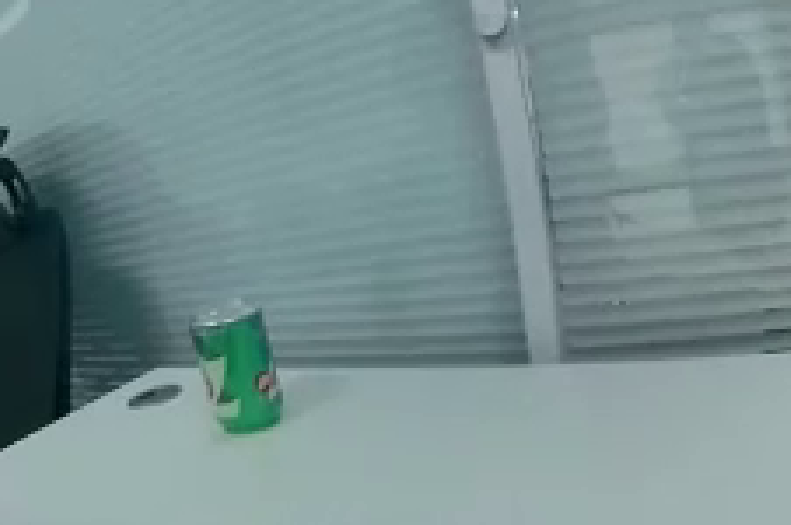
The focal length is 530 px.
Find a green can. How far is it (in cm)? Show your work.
Pixel: (229, 341)
Edges: (222, 308), (254, 427)
Apparent span = √((254 - 222)² + (427 - 308)²) = 123 px
Actual span ≈ 10.8 cm
Depth = focal length × actual span / apparent span = 530 × 10.8 / 123 = 46.5 cm
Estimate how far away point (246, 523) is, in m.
0.323
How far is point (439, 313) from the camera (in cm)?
58.1
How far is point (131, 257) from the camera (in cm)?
76.9
